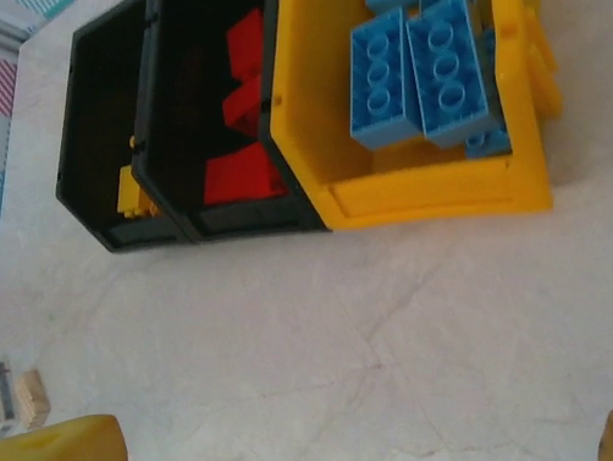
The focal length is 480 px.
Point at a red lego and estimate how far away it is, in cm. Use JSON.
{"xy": [246, 36], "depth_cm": 33.0}
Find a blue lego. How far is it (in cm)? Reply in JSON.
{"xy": [385, 103], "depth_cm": 24.4}
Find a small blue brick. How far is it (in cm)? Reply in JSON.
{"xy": [449, 67], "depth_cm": 22.9}
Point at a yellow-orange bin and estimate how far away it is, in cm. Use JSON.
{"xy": [357, 188], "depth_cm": 24.4}
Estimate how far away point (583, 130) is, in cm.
22.7
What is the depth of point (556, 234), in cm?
22.9
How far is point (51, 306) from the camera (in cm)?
53.6
